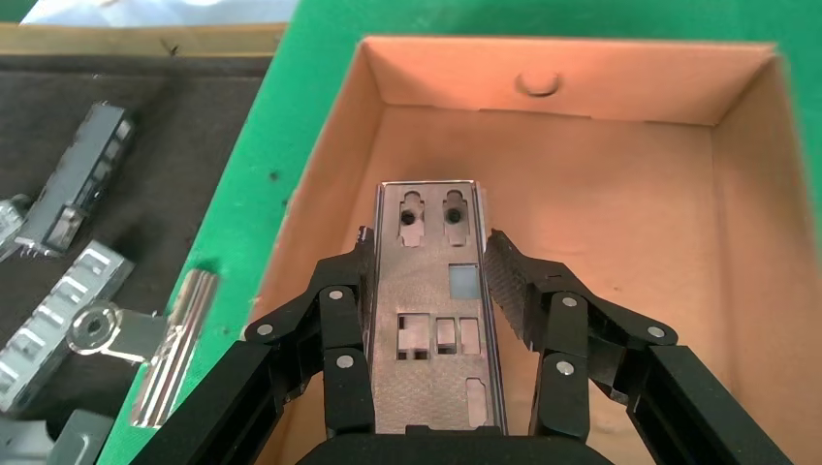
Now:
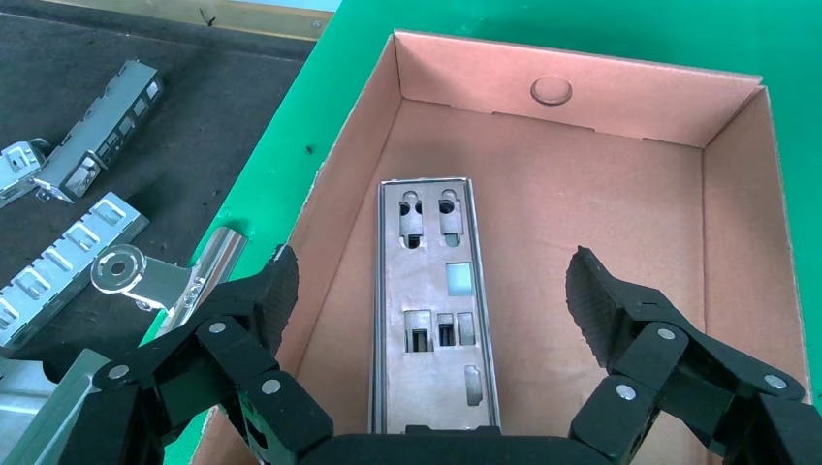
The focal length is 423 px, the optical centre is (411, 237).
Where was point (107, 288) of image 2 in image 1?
[86, 348]
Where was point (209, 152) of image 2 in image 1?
[187, 185]
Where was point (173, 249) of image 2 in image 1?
[161, 290]
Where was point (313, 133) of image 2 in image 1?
[276, 158]
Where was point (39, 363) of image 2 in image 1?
[43, 423]
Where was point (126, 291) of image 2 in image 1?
[105, 348]
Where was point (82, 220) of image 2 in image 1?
[68, 273]
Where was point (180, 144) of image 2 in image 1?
[158, 181]
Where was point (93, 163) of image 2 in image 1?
[73, 214]
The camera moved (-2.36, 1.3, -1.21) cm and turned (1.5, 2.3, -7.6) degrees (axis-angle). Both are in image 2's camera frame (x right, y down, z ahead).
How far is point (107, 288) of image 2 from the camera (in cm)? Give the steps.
Same point in image 1: (86, 348)
Lens distortion: small
Corrected for the turn = (86, 348) rotated by (-1.5, -2.3, 7.6) degrees = (43, 317)
Disparity in x = 43 - 107 = -64 px
Pixels from centre = 43 - 411 = -368 px
Depth = (focal length * move right - pixels from centre * move ahead) / disparity = (423 * (-2.36) - (-368) * (-1.21)) / (-64) = (-998.28 - 445.28) / (-64) = -1443.56 / (-64) = 22.6 cm
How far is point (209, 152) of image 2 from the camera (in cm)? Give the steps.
Same point in image 1: (187, 185)
Lens distortion: small
Corrected for the turn = (187, 185) rotated by (-1.5, -2.3, 7.6) degrees = (174, 164)
Disparity in x = 174 - 209 = -35 px
Pixels from centre = 174 - 411 = -237 px
Depth = (focal length * move right - pixels from centre * move ahead) / disparity = (423 * (-2.36) - (-237) * (-1.21)) / (-35) = (-998.28 - 286.77) / (-35) = -1285.05 / (-35) = 36.7 cm
